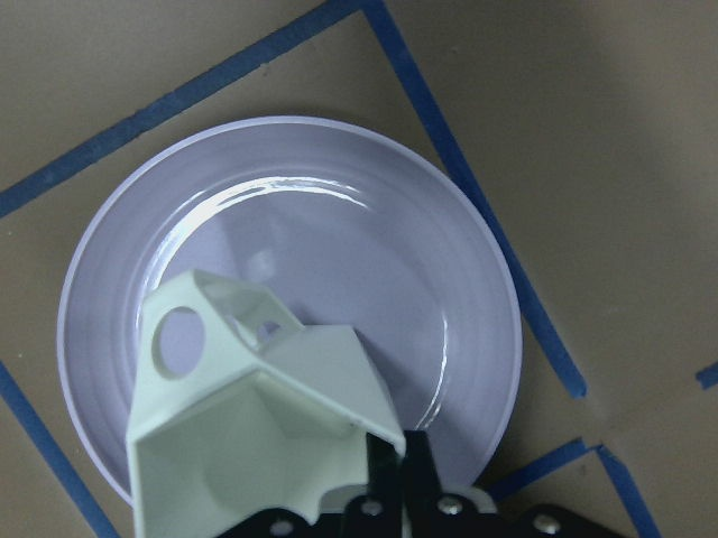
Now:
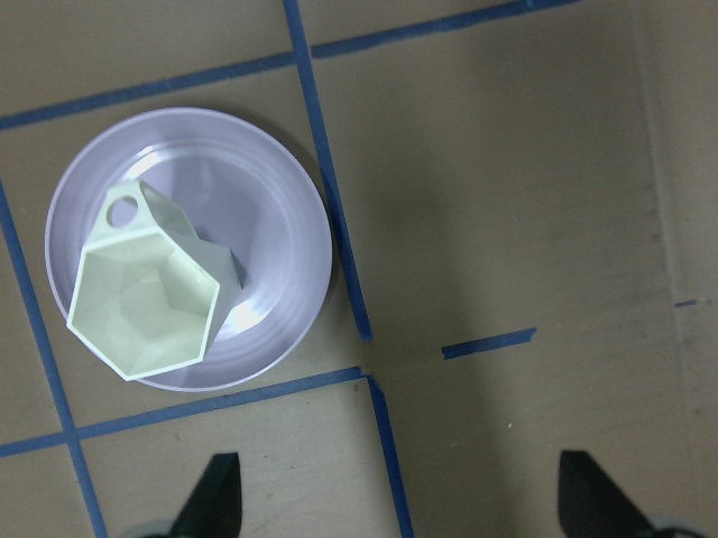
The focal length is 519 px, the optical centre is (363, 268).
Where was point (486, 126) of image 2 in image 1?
[681, 16]
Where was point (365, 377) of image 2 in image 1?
[591, 450]
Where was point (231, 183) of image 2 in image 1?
[316, 222]
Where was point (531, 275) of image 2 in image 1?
out of view
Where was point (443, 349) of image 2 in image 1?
[698, 375]
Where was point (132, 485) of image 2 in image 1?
out of view
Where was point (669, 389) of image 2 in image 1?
out of view
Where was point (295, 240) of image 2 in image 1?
[437, 279]
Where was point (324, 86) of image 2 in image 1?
[416, 30]
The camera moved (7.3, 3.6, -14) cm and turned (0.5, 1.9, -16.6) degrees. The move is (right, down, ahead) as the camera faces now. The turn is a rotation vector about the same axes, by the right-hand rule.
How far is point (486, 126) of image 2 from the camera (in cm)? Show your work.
Same point in image 1: (681, 16)
Lens distortion: small
Without the rotation = (681, 16) rotated by (-0.5, -1.9, 16.6) degrees = (713, 123)
Parallax in x = 713 − 486 = 227 px
Pixels from centre = 713 − 363 = 350 px
Depth = (focal length × move right − pixels from centre × move ahead) ÷ parallax = (519 × 7.3 − 350 × (-14)) ÷ 227 = (3788.7 − (-4900)) ÷ 227 = 8688.7 ÷ 227 = 38.3 cm
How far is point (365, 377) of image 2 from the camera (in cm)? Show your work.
Same point in image 1: (591, 450)
Lens distortion: small
Without the rotation = (591, 450) rotated by (-0.5, -1.9, 16.6) degrees = (511, 508)
Parallax in x = 511 − 365 = 146 px
Pixels from centre = 511 − 363 = 148 px
Depth = (focal length × move right − pixels from centre × move ahead) ÷ parallax = (519 × 7.3 − 148 × (-14)) ÷ 146 = (3788.7 − (-2072)) ÷ 146 = 5860.7 ÷ 146 = 40.1 cm
